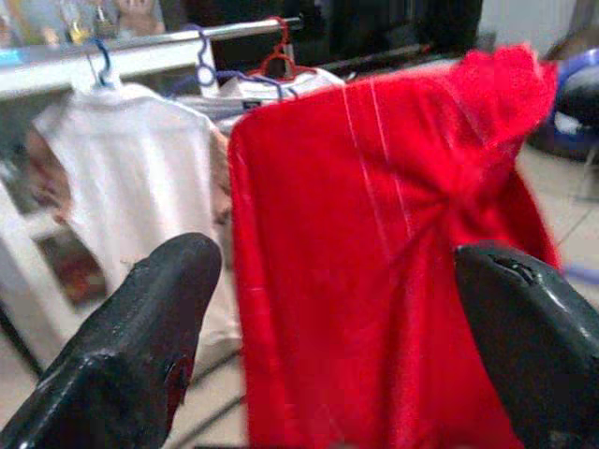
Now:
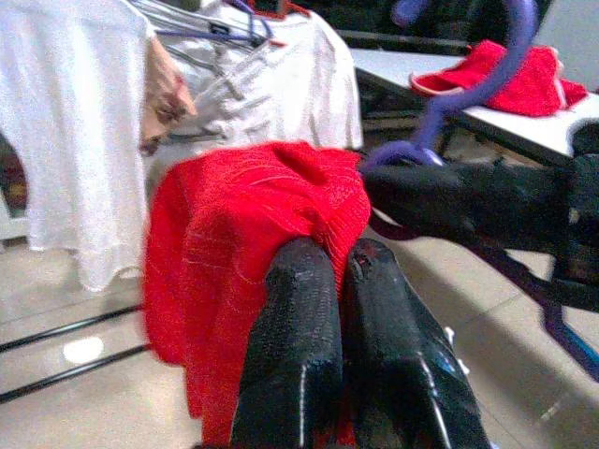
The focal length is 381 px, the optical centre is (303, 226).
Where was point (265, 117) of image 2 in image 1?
hidden
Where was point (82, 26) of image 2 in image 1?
[152, 136]
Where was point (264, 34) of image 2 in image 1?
[291, 97]
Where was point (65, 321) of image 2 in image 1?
hidden
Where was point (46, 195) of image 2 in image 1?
hidden
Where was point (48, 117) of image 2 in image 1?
[126, 218]
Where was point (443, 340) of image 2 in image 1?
on the gripper
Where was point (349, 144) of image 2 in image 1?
hidden
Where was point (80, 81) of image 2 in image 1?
[153, 181]
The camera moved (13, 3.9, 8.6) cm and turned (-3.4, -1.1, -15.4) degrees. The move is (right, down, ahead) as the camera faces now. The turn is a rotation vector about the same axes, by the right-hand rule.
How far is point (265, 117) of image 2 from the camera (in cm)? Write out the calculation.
Match in image 1: hidden, so can't triangulate
Depth by eye ≈ 70.5 cm
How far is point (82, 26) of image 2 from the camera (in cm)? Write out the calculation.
Match in image 1: (152, 136)
Lens distortion: small
Without the rotation = (152, 136) rotated by (3.4, 1.1, 15.4) degrees = (190, 76)
Shift in x = 190 − 82 = 108 px
Pixels from centre = 190 − 303 = -113 px
Depth = (focal length × move right − pixels from centre × move ahead) ÷ shift = (381 × 13 − (-113) × 8.6) ÷ 108 = (4953 − (-971.8)) ÷ 108 = 5924.8 ÷ 108 = 54.9 cm
